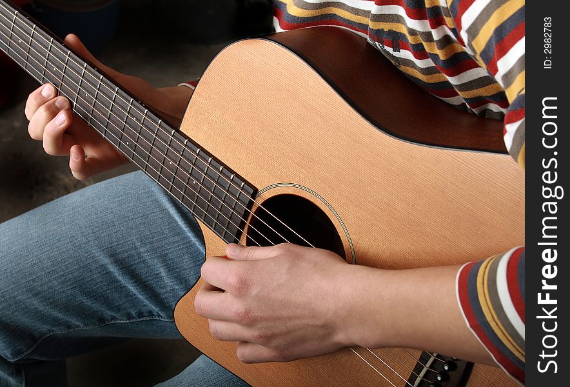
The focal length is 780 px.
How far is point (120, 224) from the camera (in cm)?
89.3
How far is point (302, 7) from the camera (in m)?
0.805
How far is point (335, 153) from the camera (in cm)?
74.6
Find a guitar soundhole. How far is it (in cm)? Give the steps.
Location: (293, 225)
Edge pixels: (252, 217), (337, 233)
Apparent size = √((337 - 252)² + (233 - 217)²) = 86 px
True size ≈ 8.9 cm
Depth = focal length · true size / apparent size = 780 · 8.9 / 86 = 80.7 cm
